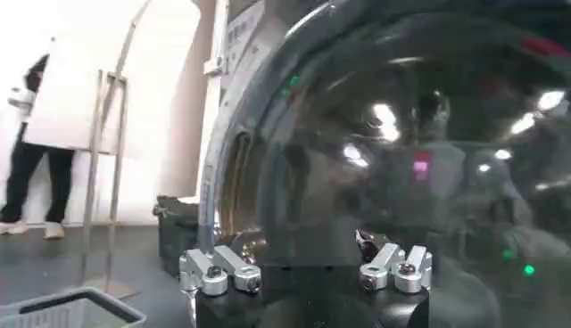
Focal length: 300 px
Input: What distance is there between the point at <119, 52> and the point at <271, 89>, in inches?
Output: Around 52.1 inches.
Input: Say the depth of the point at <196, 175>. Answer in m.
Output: 2.857 meters, roughly.
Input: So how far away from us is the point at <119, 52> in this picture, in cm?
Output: 137.2 centimeters.
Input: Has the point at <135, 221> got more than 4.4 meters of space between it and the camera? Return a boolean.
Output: false
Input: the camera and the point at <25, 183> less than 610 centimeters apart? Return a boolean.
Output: true
